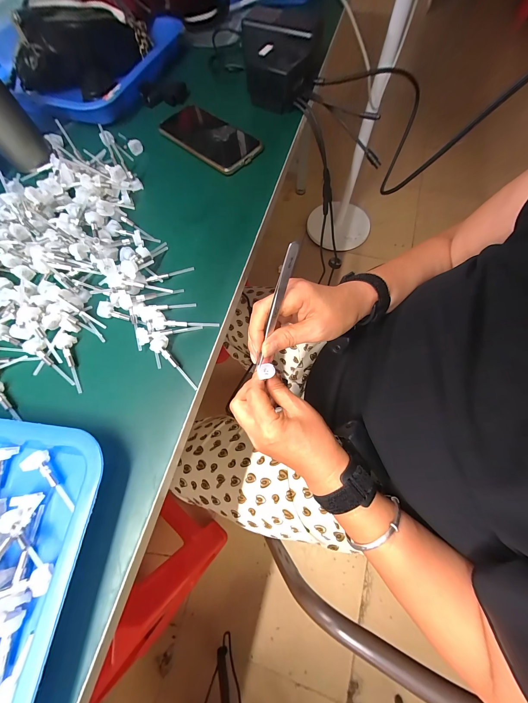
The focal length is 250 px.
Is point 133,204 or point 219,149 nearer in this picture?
point 133,204

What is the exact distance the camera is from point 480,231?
0.935ft

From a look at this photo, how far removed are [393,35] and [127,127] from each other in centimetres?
79.6

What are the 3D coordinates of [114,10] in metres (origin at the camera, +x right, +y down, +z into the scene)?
(-0.231, -0.528, 0.388)

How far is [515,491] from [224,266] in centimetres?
32.1

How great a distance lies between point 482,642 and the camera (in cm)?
19.9

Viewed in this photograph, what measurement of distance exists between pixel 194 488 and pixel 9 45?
2.894 feet

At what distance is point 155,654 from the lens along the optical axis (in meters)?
0.763

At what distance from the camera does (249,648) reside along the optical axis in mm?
749

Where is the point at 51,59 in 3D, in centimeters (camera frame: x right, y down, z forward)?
(-33.2, -45.6, 39.2)

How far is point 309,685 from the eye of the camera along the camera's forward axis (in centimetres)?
71.6

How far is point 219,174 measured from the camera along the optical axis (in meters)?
0.356

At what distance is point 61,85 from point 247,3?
13.88 inches

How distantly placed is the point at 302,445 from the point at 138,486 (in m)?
0.152

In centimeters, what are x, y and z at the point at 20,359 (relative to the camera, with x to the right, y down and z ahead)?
(-26.5, 0.9, 27.3)

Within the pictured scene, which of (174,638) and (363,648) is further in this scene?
(174,638)

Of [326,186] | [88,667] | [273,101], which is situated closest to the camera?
[88,667]

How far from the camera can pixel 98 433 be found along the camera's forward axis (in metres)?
0.242

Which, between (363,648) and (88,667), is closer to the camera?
(88,667)

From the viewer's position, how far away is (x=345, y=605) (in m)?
0.743

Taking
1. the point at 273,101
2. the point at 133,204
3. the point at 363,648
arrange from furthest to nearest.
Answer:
the point at 273,101 > the point at 133,204 > the point at 363,648

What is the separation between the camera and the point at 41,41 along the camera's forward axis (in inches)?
14.76

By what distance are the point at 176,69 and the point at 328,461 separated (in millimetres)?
643
